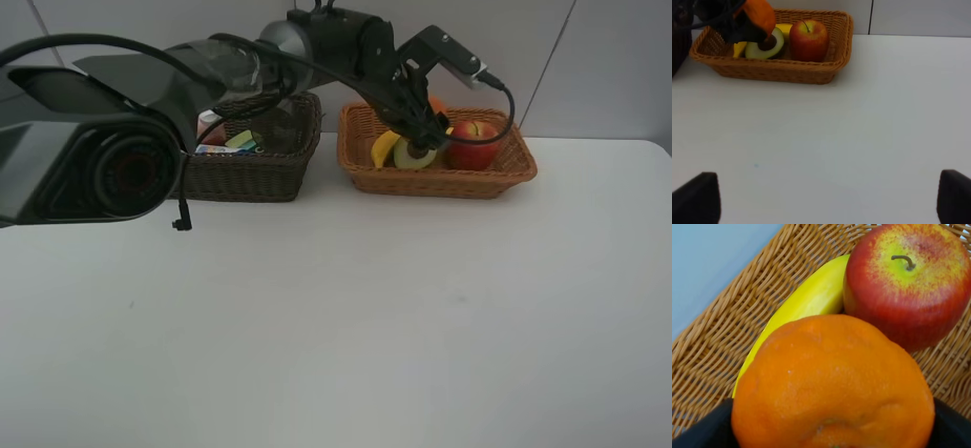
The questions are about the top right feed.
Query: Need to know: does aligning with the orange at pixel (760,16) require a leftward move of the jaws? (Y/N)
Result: Y
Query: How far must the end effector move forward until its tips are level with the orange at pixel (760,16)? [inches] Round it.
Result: 16 in
